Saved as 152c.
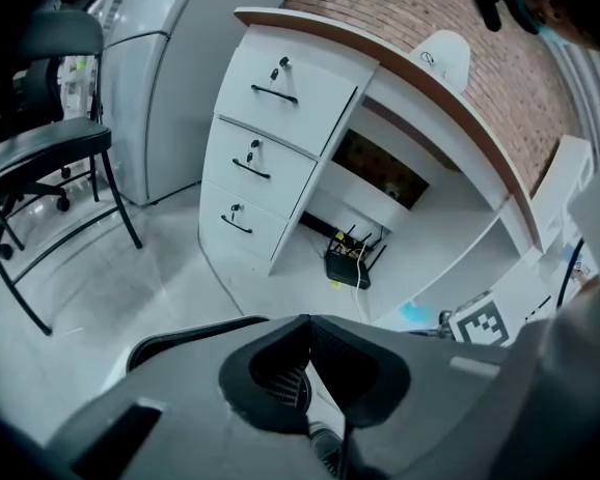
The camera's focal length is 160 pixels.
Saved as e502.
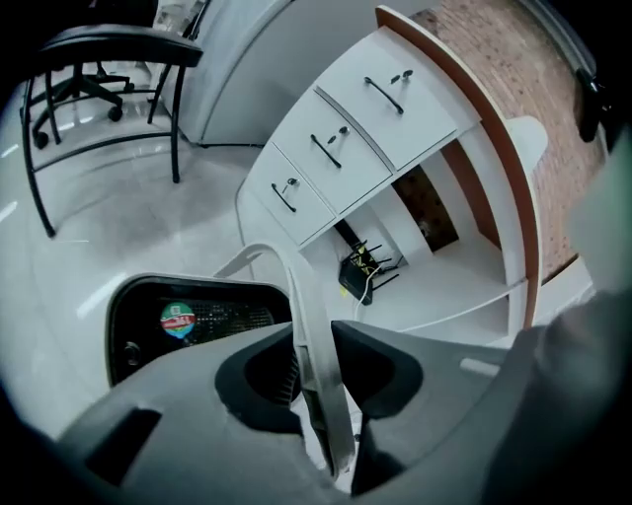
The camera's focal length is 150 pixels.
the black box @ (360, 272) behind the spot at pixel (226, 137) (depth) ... 0.312 m
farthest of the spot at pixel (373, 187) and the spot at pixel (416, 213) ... the spot at pixel (416, 213)
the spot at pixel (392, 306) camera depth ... 0.677 m
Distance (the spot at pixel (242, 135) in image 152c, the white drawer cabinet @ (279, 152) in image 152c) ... 0.112 m
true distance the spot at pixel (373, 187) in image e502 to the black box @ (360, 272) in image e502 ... 0.607 m
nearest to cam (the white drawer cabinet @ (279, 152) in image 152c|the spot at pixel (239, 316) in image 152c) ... the white drawer cabinet @ (279, 152) in image 152c
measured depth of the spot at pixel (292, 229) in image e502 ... 0.506 m
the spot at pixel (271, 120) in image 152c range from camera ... 0.300 m
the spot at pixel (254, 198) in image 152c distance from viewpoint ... 0.434 m
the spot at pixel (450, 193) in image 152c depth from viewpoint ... 0.512 m
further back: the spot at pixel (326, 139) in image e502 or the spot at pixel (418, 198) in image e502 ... the spot at pixel (418, 198) in image e502
